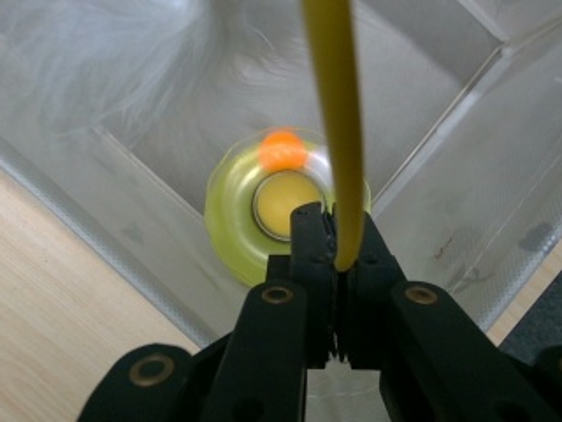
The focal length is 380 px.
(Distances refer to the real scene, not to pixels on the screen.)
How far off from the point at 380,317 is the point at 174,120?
0.871 ft

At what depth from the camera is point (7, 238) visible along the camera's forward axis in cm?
31.3

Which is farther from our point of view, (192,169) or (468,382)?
(192,169)

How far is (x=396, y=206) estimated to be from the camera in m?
0.287

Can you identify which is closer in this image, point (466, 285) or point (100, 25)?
point (466, 285)

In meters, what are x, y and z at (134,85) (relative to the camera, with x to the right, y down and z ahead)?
(-0.116, -0.099, 0.305)

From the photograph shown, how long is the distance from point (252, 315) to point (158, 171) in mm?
260

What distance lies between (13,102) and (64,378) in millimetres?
226

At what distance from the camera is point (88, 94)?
30.7cm

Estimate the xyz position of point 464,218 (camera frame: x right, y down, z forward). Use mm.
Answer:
(86, 4, 175)

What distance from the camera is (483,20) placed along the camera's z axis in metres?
0.298

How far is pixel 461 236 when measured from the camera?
166mm

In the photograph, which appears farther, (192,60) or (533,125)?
(192,60)

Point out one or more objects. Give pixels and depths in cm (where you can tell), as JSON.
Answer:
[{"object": "spinning toy", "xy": [276, 206], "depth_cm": 18.0}, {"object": "yellow cord", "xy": [331, 123]}]

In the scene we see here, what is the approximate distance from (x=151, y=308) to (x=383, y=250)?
26.9cm

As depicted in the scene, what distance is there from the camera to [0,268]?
31.3 centimetres

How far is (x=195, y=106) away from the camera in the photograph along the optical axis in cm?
30.5

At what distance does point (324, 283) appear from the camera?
83 mm
